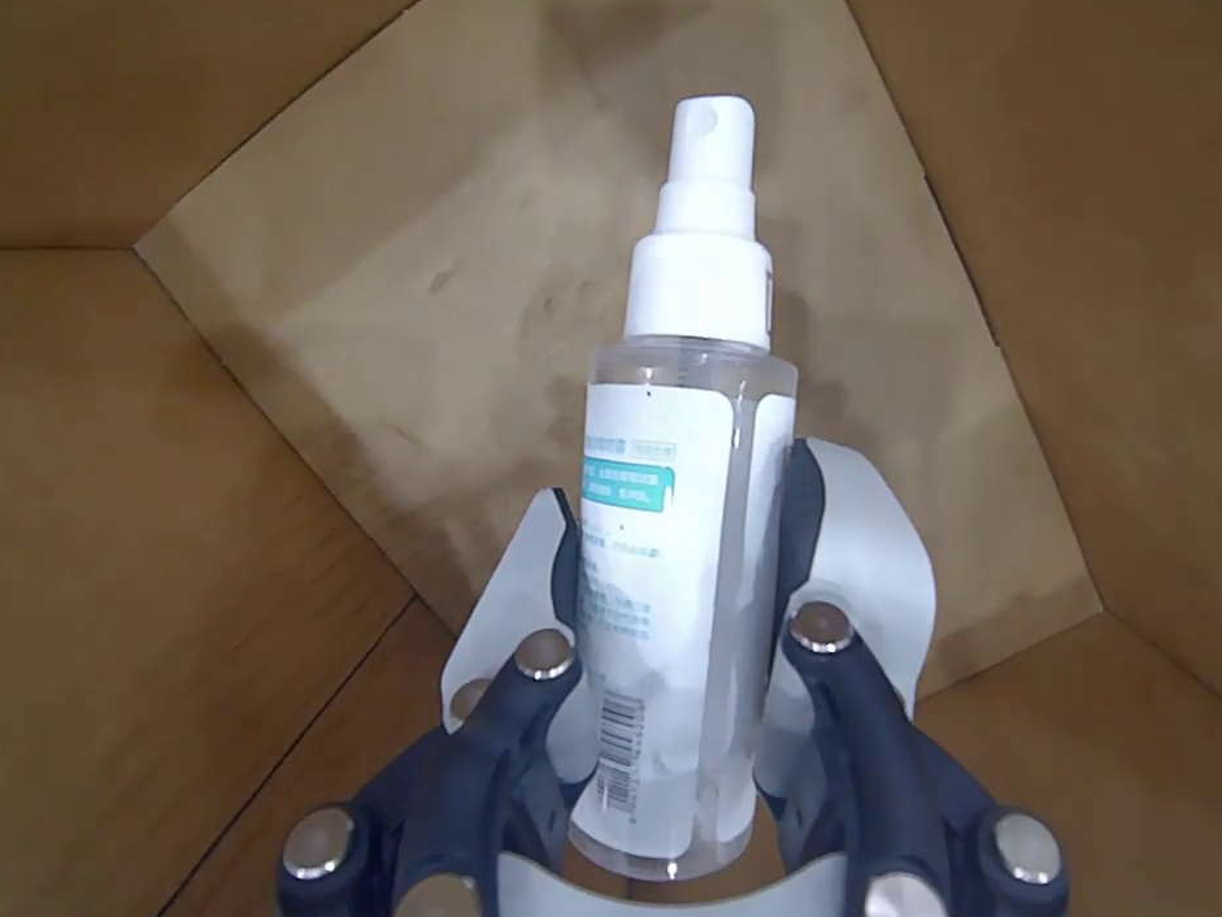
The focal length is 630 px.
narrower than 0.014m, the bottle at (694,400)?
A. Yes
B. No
B
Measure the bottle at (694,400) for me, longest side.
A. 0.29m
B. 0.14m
B
